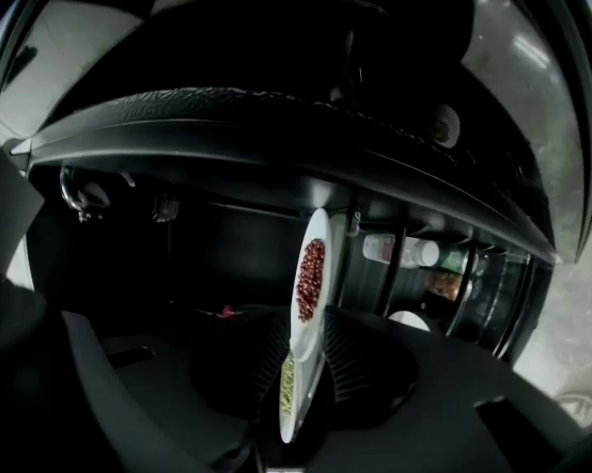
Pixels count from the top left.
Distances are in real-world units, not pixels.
straight-line distance the spot at pixel (258, 234) to the spot at pixel (264, 239) = 1.9 centimetres
the spot at pixel (355, 170) depth estimate = 5.3 centimetres
range the spot at pixel (168, 216) to the spot at pixel (421, 285) = 61.9 centimetres
